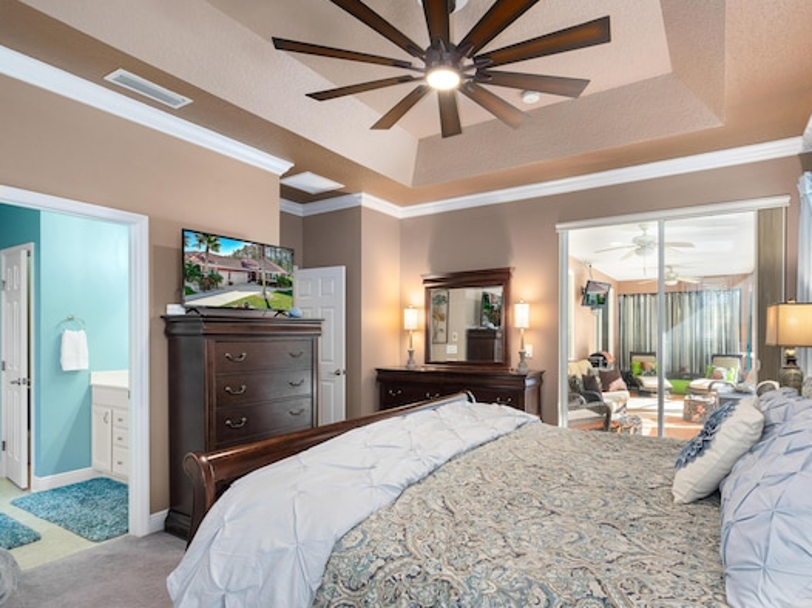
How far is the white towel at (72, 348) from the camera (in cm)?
403.9
